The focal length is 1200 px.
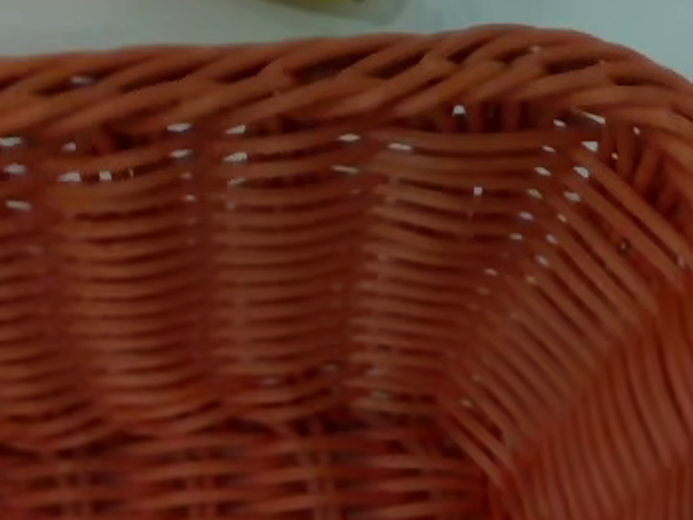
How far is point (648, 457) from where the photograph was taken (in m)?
0.19

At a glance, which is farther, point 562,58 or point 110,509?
point 110,509

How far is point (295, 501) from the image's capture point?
0.24 meters

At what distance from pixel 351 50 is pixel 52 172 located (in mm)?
49

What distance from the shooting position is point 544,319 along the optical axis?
214 millimetres

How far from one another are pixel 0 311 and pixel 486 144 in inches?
3.36

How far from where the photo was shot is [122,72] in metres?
0.18

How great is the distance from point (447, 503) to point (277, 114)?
94mm

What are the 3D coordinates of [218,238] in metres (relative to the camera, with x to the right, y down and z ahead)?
(-0.021, -0.004, 0.203)

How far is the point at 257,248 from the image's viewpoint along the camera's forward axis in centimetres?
20.6

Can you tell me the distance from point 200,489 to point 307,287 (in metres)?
0.05

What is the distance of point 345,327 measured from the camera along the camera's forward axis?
0.23m

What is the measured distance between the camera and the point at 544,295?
212mm

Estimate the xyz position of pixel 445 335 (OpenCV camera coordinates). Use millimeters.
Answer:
(19, 14, 229)

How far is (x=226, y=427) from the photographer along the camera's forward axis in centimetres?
24.2

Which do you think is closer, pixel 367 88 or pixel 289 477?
pixel 367 88

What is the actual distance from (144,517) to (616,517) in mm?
90

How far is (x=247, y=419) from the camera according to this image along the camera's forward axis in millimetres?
242

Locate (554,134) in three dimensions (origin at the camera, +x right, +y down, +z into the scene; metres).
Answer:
(0.033, -0.020, 0.191)

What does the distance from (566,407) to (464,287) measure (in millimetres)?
28
